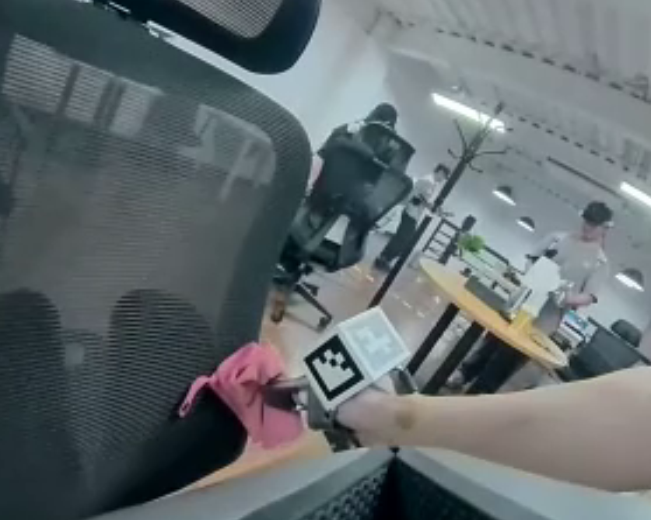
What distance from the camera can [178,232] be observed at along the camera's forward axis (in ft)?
1.142

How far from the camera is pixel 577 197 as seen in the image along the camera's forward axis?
12.862 feet

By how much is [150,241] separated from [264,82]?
415.6 centimetres

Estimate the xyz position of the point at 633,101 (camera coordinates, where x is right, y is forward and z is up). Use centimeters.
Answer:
(279.7, 241.0, 157.0)

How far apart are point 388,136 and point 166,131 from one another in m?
1.628

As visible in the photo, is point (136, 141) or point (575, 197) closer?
point (136, 141)

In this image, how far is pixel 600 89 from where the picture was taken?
2621 mm

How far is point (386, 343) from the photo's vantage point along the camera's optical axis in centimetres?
34.9

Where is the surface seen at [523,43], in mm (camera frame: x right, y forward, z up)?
(1952, 2993, 2305)

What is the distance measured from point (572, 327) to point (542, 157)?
233.6cm

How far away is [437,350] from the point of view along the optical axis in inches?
88.30

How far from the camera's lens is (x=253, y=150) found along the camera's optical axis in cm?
39.7

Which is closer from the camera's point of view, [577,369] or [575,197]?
[577,369]

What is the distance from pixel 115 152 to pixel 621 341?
3.728 metres

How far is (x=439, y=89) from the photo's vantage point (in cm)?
430.6

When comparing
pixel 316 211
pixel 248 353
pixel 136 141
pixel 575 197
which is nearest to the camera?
pixel 136 141

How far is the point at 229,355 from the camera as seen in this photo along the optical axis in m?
0.420

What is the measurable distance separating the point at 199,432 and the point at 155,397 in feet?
0.282

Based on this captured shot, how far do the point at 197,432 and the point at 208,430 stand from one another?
0.058 feet

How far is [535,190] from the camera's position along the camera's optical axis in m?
4.283

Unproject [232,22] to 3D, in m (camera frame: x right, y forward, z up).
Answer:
(-0.102, 0.332, 0.244)

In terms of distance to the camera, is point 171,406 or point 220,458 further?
point 220,458

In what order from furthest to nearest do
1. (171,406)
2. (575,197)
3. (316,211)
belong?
(575,197) → (316,211) → (171,406)
